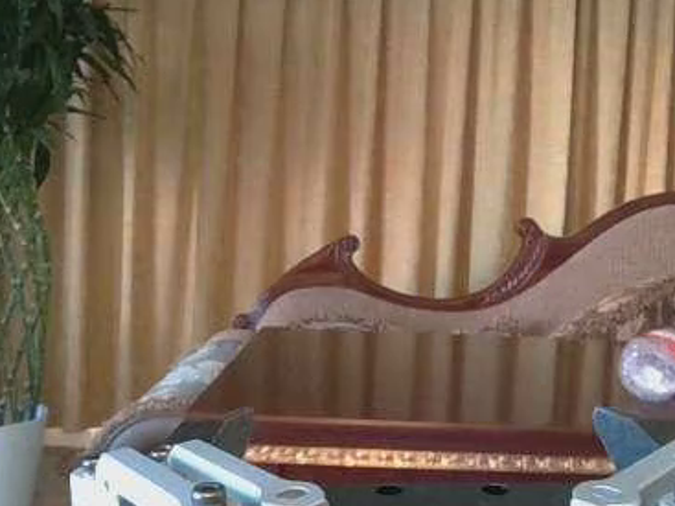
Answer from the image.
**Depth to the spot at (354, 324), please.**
80.5in

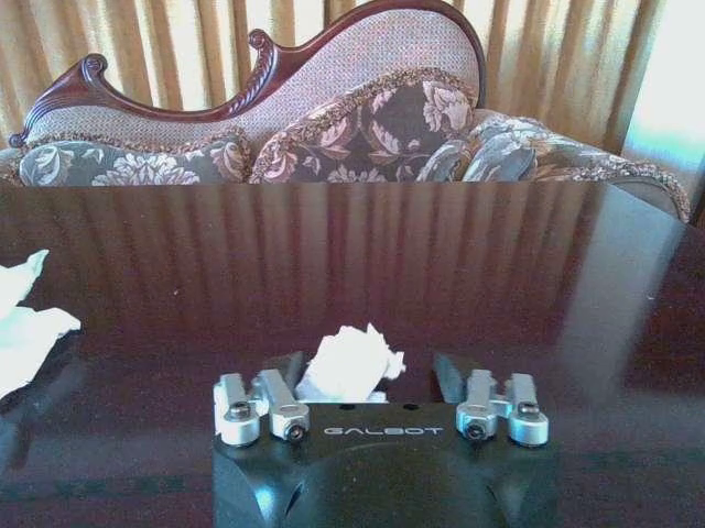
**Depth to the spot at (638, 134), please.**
70.1in

